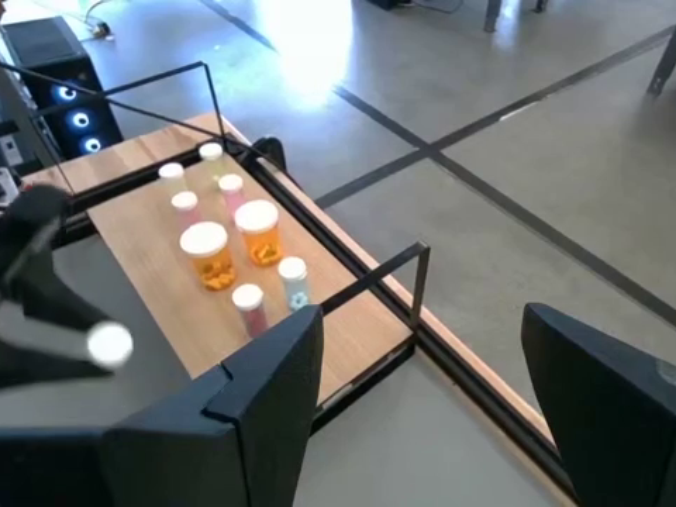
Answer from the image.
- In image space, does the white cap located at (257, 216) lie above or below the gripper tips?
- Above.
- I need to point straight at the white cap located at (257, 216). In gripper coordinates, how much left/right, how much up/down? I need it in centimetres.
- 14.8 cm to the left, 7.8 cm down.
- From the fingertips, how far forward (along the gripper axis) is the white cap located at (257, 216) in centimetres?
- Roughly 37.1 cm.
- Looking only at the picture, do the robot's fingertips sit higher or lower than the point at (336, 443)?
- Higher.
